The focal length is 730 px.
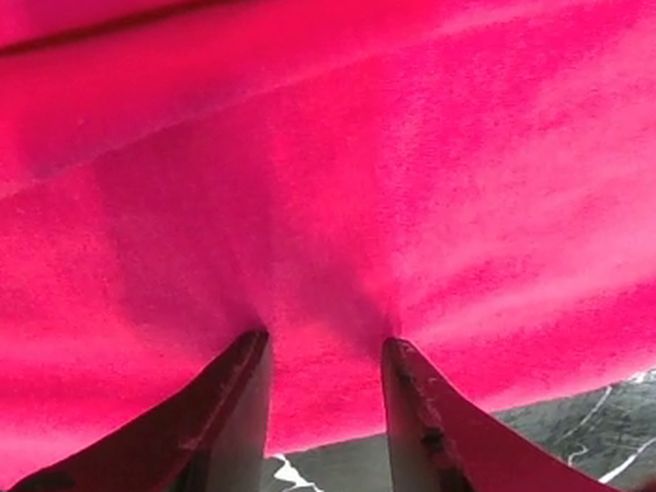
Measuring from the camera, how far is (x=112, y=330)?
0.451ft

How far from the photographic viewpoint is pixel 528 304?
0.15 metres

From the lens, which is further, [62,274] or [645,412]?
[645,412]

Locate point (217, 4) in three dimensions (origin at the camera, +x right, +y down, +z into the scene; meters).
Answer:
(-0.015, -0.033, 0.101)

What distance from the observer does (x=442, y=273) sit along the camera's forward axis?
0.14 metres

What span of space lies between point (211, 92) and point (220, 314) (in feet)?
0.17

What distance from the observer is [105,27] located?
0.10 m

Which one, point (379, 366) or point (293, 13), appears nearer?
point (293, 13)

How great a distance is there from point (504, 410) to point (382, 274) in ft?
0.23

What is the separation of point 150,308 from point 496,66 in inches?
2.95

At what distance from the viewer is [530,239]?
0.465 feet

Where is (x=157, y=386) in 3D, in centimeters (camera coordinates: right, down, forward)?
(-3.5, 2.9, 15.1)

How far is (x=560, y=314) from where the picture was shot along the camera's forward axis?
6.31 inches

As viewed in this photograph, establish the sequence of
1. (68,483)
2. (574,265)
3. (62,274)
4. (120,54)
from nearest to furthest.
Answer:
(68,483)
(120,54)
(62,274)
(574,265)

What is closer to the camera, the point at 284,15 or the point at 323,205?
the point at 284,15

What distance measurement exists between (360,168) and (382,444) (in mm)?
91

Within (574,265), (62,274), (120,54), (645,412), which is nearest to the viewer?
(120,54)

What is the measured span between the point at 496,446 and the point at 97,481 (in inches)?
1.81

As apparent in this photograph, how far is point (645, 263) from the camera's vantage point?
154 millimetres

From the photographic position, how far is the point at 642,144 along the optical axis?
0.428 feet

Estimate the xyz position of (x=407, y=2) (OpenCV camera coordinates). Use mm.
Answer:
(11, -34, 102)

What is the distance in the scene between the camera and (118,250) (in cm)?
12.5

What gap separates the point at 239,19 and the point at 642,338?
0.392 ft
